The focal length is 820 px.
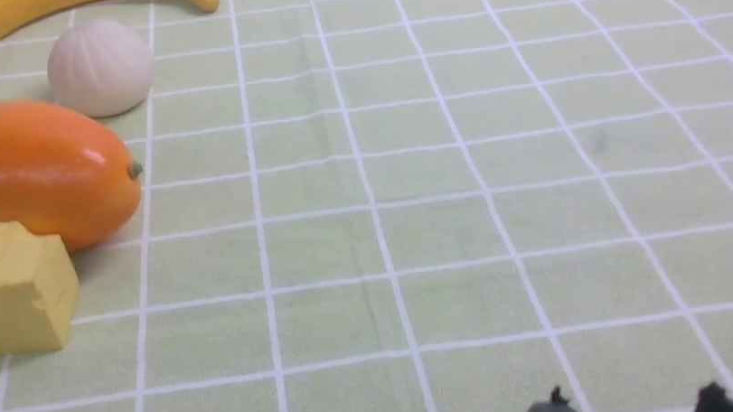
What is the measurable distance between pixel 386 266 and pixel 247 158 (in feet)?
0.336

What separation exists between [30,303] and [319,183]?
0.464 ft

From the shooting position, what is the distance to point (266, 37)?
1.599 feet

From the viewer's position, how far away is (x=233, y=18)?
1.669 feet

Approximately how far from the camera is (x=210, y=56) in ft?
1.555

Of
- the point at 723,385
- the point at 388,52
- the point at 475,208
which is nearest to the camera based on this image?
the point at 723,385

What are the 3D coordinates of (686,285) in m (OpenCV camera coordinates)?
(0.120, 0.030, 0.318)

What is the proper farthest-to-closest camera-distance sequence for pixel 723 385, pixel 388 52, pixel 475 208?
pixel 388 52
pixel 475 208
pixel 723 385

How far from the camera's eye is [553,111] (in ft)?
1.350

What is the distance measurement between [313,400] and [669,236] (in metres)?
0.161

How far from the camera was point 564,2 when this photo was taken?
0.499 m

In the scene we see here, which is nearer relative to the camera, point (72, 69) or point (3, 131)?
point (3, 131)

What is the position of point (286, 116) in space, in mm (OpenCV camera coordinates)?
(-41, -46, 421)

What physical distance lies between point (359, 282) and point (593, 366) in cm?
9.2

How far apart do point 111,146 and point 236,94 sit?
0.431 feet

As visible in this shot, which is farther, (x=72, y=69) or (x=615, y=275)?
(x=72, y=69)

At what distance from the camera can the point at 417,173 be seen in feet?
1.241

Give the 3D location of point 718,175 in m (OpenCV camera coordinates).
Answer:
(0.151, -0.012, 0.369)

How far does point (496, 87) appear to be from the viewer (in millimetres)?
430

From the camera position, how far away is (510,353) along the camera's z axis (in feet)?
0.966

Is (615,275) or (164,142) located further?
(164,142)

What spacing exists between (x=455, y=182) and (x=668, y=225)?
89 millimetres

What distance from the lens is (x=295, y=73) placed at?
0.453 m
